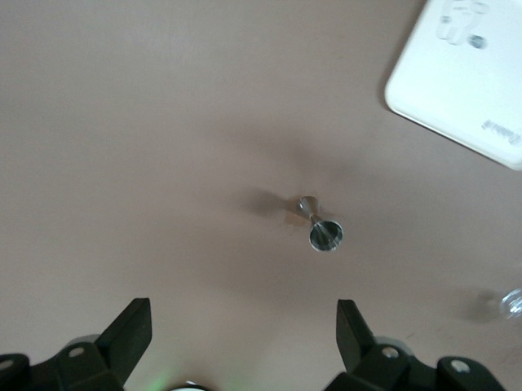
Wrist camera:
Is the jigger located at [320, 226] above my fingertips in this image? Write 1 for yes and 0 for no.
1

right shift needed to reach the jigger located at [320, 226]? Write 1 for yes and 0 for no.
1

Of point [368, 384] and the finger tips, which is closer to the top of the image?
the finger tips

